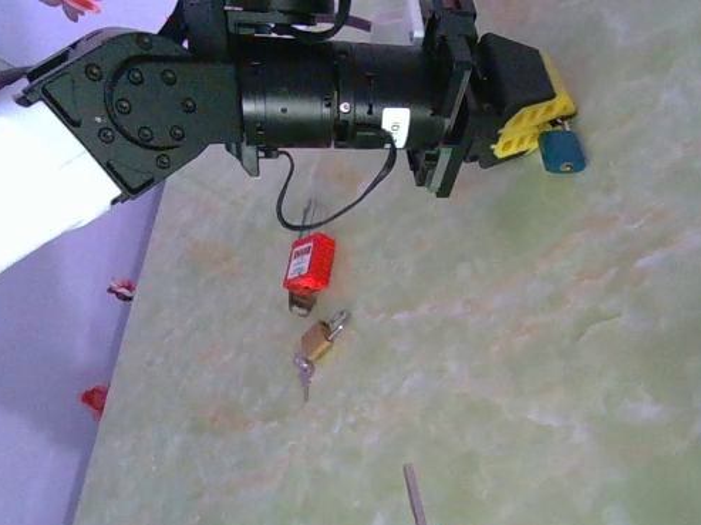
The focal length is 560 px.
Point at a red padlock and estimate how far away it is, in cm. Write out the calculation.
Location: (309, 262)
Opposite edges: (299, 309), (318, 232)
Apparent size = √((318 − 299)² + (309 − 232)²) = 79 px
Physical size ≈ 6.8 cm
Depth = focal length × physical size ÷ apparent size = 560 × 6.8 ÷ 79 = 48.2 cm
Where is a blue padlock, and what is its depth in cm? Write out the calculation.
Location: (562, 151)
Opposite edges: (541, 150), (583, 150)
Apparent size = 583 − 541 = 42 px
Physical size ≈ 2.6 cm
Depth = focal length × physical size ÷ apparent size = 560 × 2.6 ÷ 42 = 34.7 cm
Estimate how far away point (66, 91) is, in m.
0.230
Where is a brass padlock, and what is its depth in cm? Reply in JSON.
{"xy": [316, 337], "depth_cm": 44.2}
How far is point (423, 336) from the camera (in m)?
0.380
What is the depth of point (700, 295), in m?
0.266
